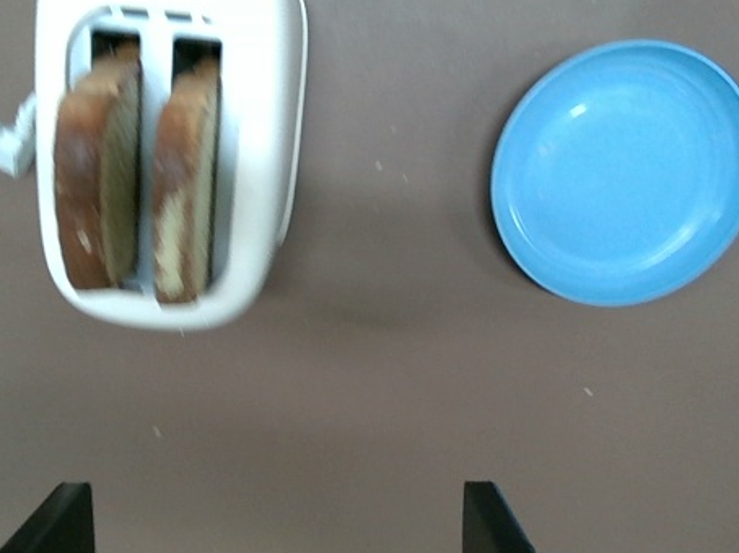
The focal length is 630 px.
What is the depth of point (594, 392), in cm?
54.1
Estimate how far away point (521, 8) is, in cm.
45.3
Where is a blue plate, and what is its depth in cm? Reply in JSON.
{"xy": [627, 165], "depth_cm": 47.9}
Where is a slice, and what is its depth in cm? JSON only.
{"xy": [98, 116], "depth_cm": 26.3}
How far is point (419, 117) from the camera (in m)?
0.476
